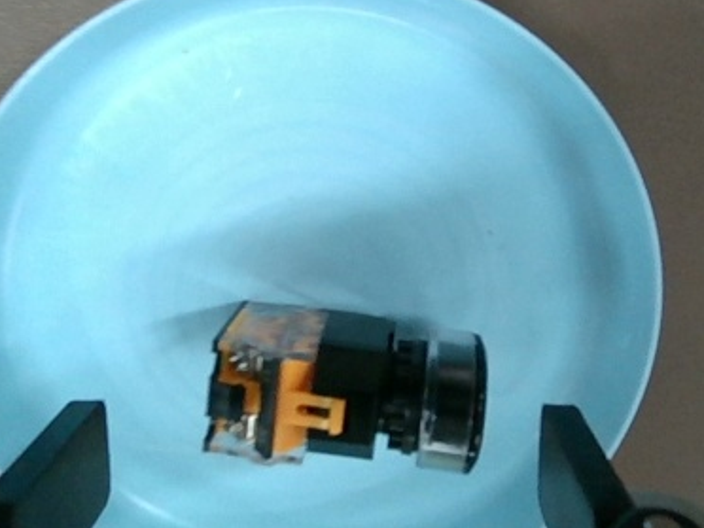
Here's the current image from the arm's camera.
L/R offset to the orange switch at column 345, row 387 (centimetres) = 0.5 to the right
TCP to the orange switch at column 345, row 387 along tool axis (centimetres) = 0.7
